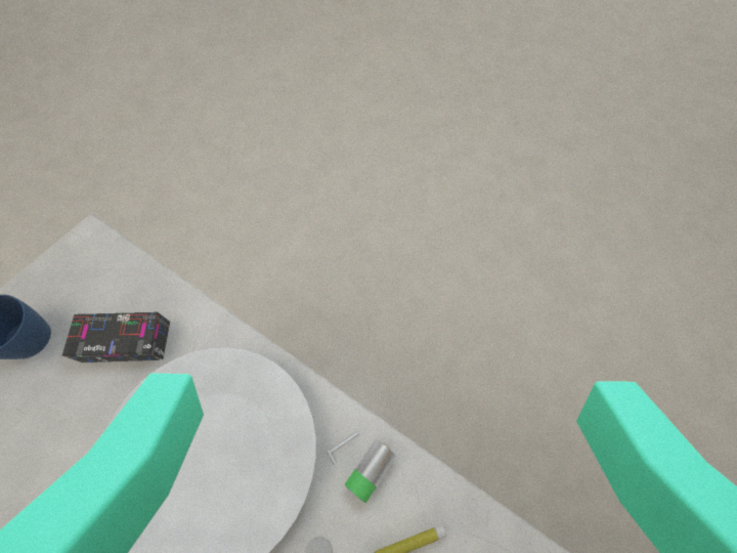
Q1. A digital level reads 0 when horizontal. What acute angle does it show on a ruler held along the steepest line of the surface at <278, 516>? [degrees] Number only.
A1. 30

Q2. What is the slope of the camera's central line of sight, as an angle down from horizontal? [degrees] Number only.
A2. 64

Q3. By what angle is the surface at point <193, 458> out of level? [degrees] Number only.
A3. 0

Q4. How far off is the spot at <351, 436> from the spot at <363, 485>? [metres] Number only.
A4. 0.05

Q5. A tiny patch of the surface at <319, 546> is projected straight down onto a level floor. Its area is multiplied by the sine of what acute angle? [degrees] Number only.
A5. 90

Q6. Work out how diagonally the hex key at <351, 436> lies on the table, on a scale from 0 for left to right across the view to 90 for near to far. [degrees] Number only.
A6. 32

